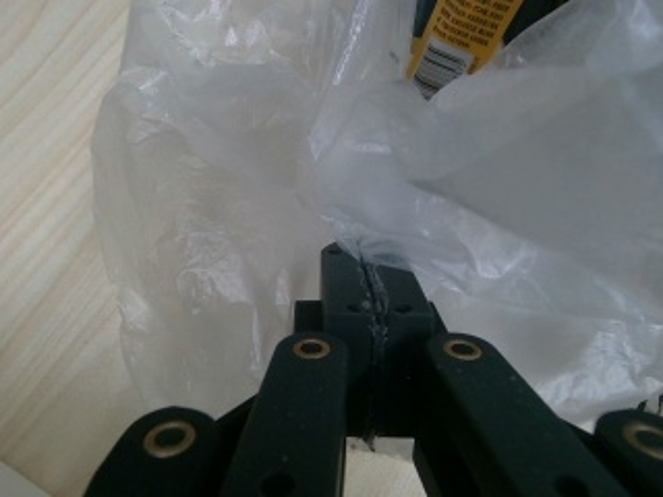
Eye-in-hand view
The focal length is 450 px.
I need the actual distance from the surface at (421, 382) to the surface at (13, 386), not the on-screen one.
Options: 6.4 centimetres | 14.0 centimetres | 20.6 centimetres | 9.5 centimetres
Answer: 14.0 centimetres
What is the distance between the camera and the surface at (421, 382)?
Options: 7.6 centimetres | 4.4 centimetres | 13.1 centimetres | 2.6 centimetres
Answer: 7.6 centimetres
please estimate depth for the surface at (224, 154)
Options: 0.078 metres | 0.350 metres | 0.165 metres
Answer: 0.165 metres
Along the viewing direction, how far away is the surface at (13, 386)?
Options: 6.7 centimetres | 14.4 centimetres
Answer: 14.4 centimetres
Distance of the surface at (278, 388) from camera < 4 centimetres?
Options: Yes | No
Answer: No
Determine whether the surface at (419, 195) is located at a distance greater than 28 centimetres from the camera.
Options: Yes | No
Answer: No
